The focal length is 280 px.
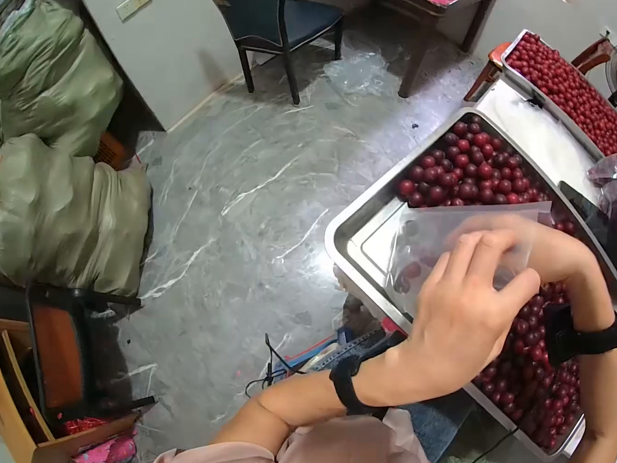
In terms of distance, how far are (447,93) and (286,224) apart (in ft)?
4.508

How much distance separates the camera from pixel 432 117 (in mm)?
1475

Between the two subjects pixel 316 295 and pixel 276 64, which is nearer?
pixel 316 295

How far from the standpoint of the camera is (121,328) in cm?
119.1

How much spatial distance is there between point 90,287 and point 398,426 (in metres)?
1.325

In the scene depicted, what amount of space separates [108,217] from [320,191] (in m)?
1.032

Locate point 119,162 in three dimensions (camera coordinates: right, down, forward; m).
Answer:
(-1.209, -0.431, 1.460)

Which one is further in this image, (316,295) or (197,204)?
(197,204)

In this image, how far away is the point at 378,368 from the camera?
0.205 meters

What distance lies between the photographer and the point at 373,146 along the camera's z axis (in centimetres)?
145.4

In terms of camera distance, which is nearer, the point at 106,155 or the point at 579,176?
the point at 579,176

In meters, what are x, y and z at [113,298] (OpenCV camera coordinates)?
(-0.993, 0.320, 1.144)

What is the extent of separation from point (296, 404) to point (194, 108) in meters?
1.807

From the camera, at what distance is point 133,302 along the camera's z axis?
1233mm

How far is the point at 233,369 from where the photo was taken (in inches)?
45.41

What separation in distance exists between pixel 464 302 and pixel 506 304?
0.029 metres

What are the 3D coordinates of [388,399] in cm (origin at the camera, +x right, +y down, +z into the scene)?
(5.9, 13.3, 18.9)

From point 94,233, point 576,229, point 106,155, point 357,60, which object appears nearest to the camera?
point 576,229

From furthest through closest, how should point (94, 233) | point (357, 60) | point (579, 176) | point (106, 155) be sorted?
1. point (357, 60)
2. point (106, 155)
3. point (94, 233)
4. point (579, 176)

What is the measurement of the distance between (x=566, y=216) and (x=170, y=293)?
4.906 ft

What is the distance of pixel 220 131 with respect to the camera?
59.94 inches

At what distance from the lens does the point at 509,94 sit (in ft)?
1.583

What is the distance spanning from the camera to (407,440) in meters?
0.379
